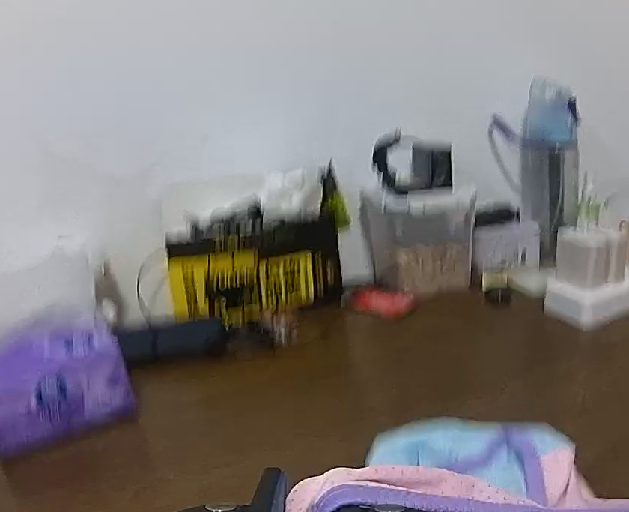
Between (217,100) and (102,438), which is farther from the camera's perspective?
(217,100)

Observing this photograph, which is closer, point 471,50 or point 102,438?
point 102,438

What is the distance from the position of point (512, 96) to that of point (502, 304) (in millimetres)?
293

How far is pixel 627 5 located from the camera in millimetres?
695

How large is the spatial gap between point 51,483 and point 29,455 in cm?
5.4

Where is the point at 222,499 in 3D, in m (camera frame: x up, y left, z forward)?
(-0.156, 0.060, 0.337)

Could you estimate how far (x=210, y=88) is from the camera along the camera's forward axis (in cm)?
63.9

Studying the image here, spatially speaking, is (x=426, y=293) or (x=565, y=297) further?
(x=426, y=293)

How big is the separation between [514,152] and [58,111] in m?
0.580

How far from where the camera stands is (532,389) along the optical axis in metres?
0.425

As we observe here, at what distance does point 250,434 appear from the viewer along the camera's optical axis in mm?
410

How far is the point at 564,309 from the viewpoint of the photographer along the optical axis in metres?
0.545

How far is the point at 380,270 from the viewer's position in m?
0.679

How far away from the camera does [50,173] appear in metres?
0.625

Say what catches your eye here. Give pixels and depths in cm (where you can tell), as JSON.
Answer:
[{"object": "brown table", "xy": [445, 369], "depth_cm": 47.3}, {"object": "purple hem", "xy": [557, 510]}, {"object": "purple tissue pack", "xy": [53, 388], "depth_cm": 41.6}, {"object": "clear lidded tub", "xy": [418, 246]}]

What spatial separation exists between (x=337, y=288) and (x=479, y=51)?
14.24 inches

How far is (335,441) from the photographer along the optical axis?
391mm

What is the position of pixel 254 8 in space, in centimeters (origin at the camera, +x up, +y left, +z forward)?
(29.6, 6.9, 62.3)
